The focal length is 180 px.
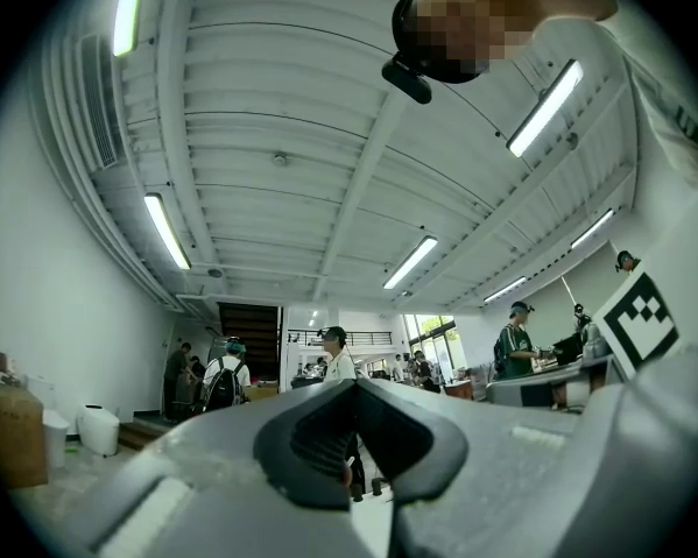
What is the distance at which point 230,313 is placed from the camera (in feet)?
10.491

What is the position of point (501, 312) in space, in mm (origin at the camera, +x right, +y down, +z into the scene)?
(4645, 971, 4293)

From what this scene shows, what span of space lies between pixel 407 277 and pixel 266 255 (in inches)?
95.90

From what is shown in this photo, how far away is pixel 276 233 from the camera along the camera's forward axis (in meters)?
2.076

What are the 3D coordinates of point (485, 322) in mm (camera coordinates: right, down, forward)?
(4423, 1350, 4757)

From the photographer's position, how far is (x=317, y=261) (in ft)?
8.555

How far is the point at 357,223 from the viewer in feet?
6.746

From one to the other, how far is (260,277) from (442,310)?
438.9cm

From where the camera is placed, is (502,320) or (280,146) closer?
(280,146)

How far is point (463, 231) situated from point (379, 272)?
145.3cm

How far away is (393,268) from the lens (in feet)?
9.549

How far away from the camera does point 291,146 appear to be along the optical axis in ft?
4.171

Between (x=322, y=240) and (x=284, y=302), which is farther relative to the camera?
(x=284, y=302)

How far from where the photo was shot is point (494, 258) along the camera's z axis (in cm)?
279.9

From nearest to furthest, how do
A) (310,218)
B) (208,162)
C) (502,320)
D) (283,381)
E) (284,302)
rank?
(208,162), (310,218), (283,381), (284,302), (502,320)

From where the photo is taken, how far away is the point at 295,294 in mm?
3223

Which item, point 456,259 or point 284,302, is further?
point 284,302

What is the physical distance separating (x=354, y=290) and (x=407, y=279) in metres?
1.035

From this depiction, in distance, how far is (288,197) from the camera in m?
1.689

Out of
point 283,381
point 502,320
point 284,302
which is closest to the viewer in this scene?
point 283,381

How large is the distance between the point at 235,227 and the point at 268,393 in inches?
92.12

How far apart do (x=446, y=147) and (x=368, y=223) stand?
1154 mm

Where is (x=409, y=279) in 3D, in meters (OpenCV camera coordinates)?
(1.147, -0.005, 3.229)
